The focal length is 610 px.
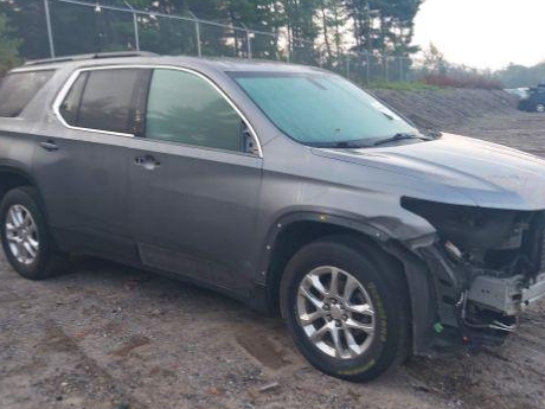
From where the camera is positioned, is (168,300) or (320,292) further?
(168,300)

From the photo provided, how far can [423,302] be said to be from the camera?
3317mm

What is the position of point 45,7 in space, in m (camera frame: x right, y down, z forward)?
(-6.13, -5.31, 16.99)

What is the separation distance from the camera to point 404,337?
11.1 feet

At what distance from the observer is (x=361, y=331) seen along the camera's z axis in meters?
3.57

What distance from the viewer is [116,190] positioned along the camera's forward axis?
4.75 m

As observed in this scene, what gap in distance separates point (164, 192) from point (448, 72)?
52.6 meters

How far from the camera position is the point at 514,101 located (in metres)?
45.9

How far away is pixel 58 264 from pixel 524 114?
37698mm

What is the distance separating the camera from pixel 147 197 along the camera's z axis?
4.52 m

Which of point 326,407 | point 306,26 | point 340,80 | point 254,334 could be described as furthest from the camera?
point 306,26

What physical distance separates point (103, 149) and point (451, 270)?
2.84m

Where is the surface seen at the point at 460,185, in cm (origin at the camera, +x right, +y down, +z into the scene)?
(105, -11, 342)

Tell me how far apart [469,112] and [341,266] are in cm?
3348

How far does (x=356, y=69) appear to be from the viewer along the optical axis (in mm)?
35329

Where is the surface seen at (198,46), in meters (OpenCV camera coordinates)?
(-2.59, -5.53, 21.82)

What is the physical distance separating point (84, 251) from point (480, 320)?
10.7ft

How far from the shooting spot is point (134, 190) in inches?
182

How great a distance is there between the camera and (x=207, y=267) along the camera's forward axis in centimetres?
424

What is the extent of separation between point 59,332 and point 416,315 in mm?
2619

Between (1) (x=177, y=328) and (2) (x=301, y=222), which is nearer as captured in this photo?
(2) (x=301, y=222)

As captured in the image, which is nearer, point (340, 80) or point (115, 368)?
point (115, 368)

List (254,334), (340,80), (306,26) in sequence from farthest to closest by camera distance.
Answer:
(306,26)
(340,80)
(254,334)
